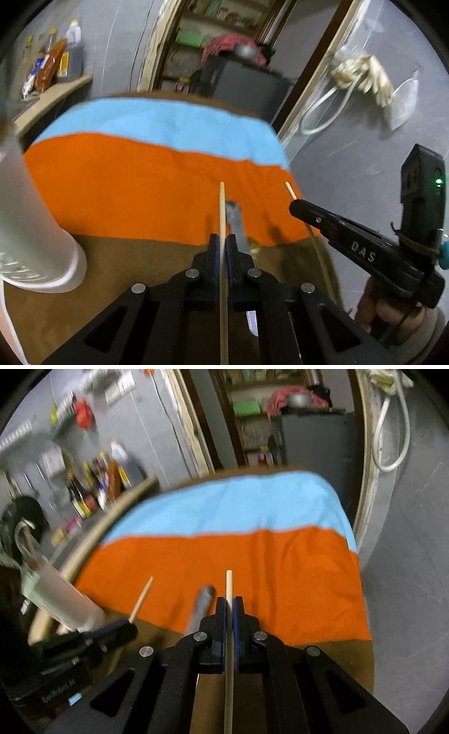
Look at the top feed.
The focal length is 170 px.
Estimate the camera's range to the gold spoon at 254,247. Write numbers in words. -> Nineteen centimetres
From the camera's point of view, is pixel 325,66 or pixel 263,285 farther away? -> Pixel 325,66
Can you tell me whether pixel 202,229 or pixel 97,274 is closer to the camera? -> Pixel 97,274
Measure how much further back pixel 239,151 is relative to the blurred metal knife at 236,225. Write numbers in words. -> Eleven centimetres
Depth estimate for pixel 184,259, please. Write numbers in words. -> Sixteen centimetres
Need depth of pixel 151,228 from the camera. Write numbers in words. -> Sixteen centimetres
